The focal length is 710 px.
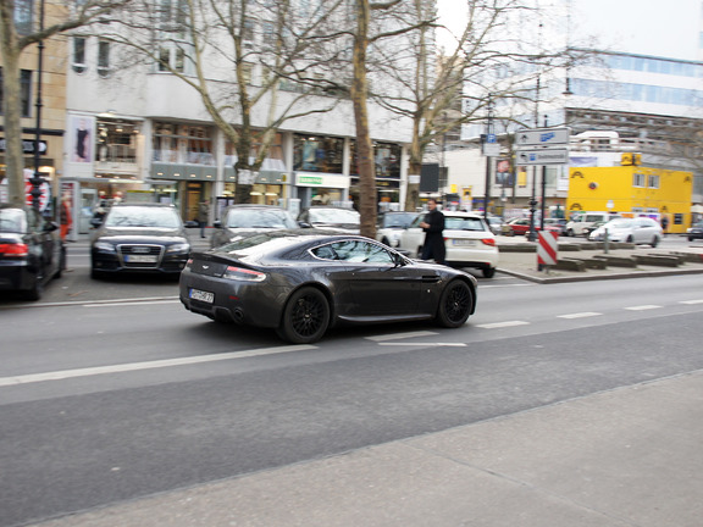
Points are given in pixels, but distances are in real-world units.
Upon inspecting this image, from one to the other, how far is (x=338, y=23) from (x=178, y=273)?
664 inches

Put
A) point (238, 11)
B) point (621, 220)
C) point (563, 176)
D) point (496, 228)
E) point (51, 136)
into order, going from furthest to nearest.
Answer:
point (563, 176) → point (496, 228) → point (621, 220) → point (51, 136) → point (238, 11)

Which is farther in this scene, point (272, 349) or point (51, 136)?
point (51, 136)

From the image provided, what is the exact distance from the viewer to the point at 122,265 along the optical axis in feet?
43.8

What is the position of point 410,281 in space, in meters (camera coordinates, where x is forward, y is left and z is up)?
(9.34, -0.78, -0.23)

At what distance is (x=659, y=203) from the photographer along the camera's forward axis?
224 ft

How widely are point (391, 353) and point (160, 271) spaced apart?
6.90 m

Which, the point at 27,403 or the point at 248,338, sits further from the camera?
the point at 248,338

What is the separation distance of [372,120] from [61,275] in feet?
122

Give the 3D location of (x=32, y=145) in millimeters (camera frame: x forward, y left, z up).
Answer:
(33026, 15020, 5542)

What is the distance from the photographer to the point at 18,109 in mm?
18708

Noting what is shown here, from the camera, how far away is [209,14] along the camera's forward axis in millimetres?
38589

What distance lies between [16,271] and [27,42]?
36.5 ft

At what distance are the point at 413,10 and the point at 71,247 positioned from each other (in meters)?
16.1

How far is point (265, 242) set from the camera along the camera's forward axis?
869 cm

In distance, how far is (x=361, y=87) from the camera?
1812cm

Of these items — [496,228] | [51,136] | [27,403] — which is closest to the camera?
[27,403]

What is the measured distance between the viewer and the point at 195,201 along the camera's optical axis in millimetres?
42593

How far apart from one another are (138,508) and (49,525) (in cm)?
43

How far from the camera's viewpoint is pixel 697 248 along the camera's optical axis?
39778 millimetres

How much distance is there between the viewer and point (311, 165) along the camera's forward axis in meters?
46.9

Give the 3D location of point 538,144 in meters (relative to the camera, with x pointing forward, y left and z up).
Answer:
(20.74, -5.46, 3.47)

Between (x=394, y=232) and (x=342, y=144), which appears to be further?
(x=342, y=144)
